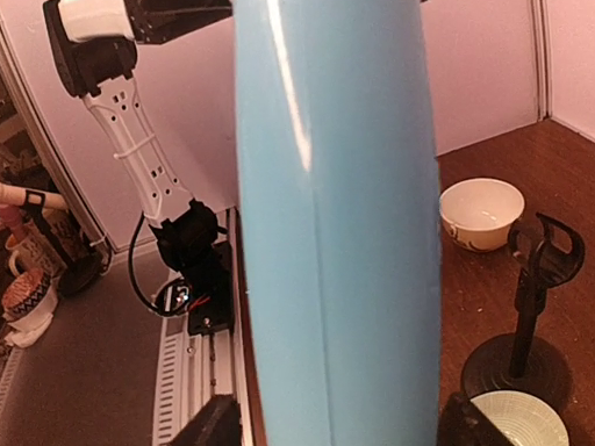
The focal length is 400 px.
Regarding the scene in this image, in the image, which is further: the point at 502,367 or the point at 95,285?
the point at 95,285

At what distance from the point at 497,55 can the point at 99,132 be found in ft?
2.64

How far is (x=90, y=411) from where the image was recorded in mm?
457

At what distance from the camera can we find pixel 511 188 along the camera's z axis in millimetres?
478

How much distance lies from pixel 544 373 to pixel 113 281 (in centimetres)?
70.7

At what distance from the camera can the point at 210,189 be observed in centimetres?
76.9

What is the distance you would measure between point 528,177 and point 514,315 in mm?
298

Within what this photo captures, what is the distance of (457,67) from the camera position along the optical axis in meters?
0.70

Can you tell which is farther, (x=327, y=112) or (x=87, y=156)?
(x=87, y=156)

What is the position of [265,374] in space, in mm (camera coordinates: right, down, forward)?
(-5, 25, 61)

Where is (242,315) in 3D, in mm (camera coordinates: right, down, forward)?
(-78, 129, 540)

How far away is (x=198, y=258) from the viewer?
551 millimetres

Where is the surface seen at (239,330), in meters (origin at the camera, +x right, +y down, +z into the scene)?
(-0.079, 0.145, 0.517)

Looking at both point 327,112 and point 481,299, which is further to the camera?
point 481,299

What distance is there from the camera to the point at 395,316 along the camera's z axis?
5.4 centimetres

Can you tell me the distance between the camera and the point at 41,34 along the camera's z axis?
543 millimetres

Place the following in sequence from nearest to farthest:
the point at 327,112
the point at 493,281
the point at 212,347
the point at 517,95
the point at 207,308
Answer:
the point at 327,112, the point at 493,281, the point at 212,347, the point at 207,308, the point at 517,95

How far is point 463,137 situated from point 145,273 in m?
0.70

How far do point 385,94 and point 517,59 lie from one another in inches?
33.69

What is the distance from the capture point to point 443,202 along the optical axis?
50.6 cm

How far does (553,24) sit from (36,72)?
1017mm

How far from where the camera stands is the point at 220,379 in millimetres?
459

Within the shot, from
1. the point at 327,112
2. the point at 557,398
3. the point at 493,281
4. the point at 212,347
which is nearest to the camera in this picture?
the point at 327,112
